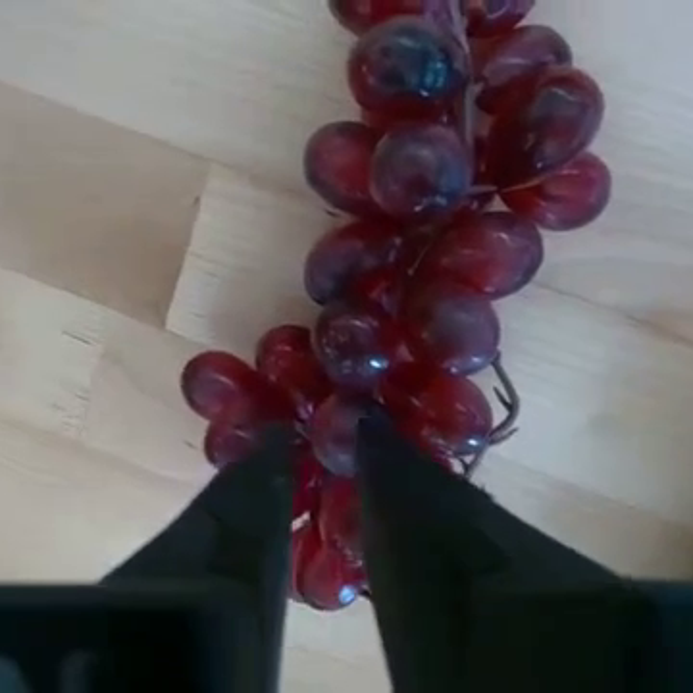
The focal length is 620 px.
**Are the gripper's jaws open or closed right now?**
Partly open

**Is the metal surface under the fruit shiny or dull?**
The surface under the fruit looks like pale wood, not metal.

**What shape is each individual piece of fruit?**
Oval

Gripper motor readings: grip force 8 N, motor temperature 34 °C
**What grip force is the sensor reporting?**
8 N

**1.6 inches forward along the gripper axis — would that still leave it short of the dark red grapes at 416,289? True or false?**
false

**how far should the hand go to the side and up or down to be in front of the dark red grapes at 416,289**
0.8 inches right, 0.9 inches up

